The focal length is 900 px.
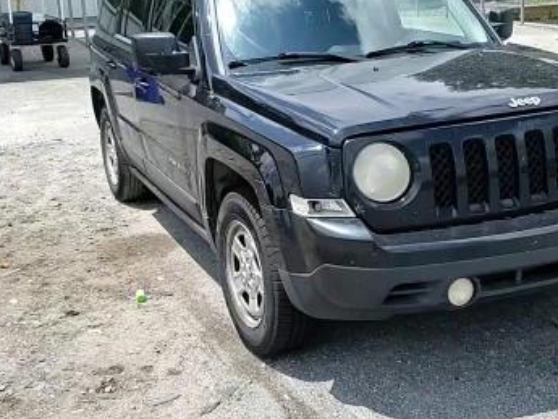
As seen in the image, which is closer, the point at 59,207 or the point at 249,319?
the point at 249,319

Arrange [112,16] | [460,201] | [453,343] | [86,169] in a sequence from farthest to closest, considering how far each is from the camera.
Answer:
[86,169] > [112,16] > [453,343] > [460,201]

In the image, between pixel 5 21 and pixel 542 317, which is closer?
pixel 542 317

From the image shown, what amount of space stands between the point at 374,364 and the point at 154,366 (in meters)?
1.08

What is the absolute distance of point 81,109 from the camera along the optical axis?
39.4ft

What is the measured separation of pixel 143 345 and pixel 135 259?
1.37 metres

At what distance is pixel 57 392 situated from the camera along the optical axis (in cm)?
427

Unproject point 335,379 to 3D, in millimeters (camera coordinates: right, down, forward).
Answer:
(262, 781, 4165)

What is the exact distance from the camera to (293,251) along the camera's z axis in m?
3.78

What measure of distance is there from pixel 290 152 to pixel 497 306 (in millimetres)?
1692

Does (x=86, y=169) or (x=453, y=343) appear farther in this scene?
(x=86, y=169)

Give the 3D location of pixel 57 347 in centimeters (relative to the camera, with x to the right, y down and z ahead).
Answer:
(-115, 71, 477)

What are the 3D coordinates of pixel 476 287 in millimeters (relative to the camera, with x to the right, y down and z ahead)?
(804, 316, 3650)

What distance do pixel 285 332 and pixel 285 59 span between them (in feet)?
4.70

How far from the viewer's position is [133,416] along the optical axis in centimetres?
400

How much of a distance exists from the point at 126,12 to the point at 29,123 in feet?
16.8

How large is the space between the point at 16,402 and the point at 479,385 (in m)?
2.09

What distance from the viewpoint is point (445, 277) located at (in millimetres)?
3596

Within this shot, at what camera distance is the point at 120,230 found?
6.68 meters

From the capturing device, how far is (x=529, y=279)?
3.75m

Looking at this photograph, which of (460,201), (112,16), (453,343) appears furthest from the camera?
(112,16)

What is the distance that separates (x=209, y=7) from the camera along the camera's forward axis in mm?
4880

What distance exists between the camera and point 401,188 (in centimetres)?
365
